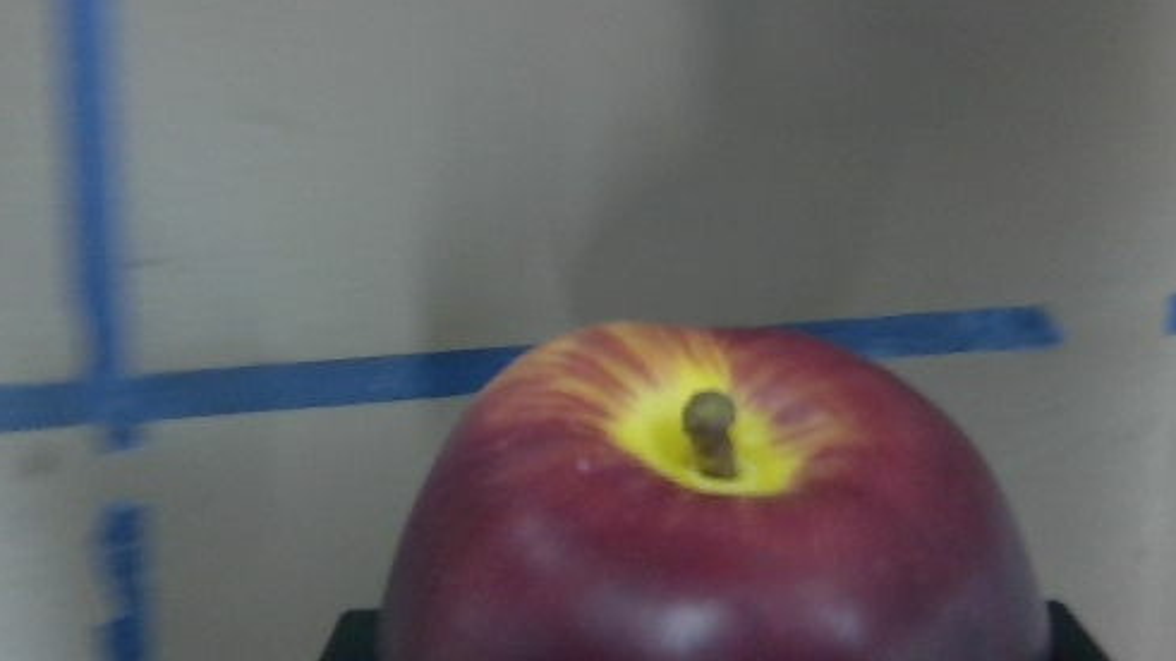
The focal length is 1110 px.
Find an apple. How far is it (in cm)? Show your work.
Position in the image: (707, 561)
Opposite edges: (422, 491), (1047, 647)
Apparent size = sqrt((1047 - 422)^2 + (647 - 491)^2) = 644 px
True size: about 8.9 cm
Distance = focal length * true size / apparent size = 1110 * 8.9 / 644 = 15.3 cm
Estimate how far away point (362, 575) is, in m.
0.24
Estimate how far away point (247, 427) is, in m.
0.23
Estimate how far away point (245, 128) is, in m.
0.23
